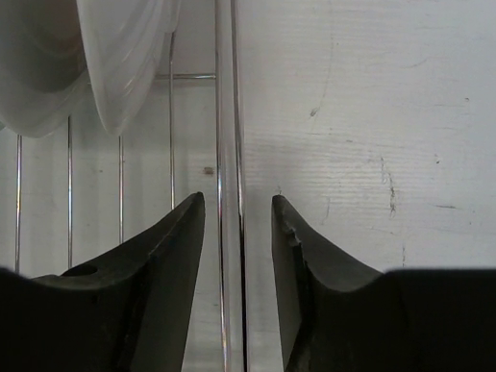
<question>how far ahead of the gripper tips is the dish rack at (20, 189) along its axis
[millimeters] No need to be exact. Return JSON.</question>
<answer>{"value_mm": 56}</answer>
<question>Lateral offset direction of the dish rack relative to the TCP: left or right? Return JSON.</question>
<answer>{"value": "left"}</answer>
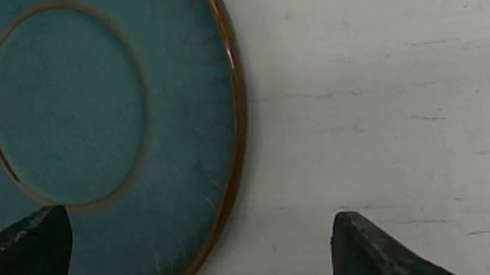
<question>how far ahead of the gripper tips is the small blue-grey round plate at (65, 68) along its axis
[millimeters] No need to be exact. Return JSON.</question>
<answer>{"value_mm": 60}</answer>
<question>Lateral offset direction of the small blue-grey round plate relative to the TCP: left or right? Return JSON.</question>
<answer>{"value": "left"}</answer>
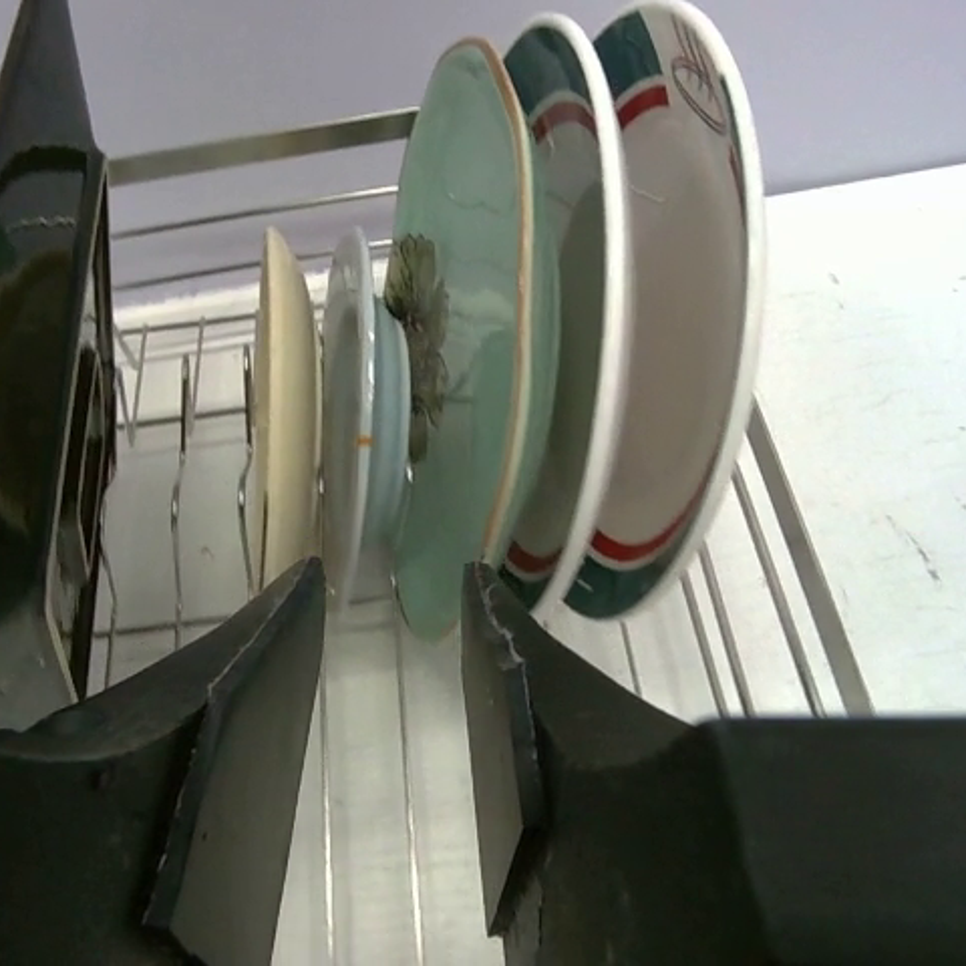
<question>how far ahead of the gripper tips is the cream plate at (669, 61) along its axis
[millimeters] No need to be exact. Return JSON.</question>
<answer>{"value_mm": 163}</answer>
<question>Lateral offset direction of the cream plate at (669, 61) relative to the TCP: left or right? Return JSON.</question>
<answer>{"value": "right"}</answer>
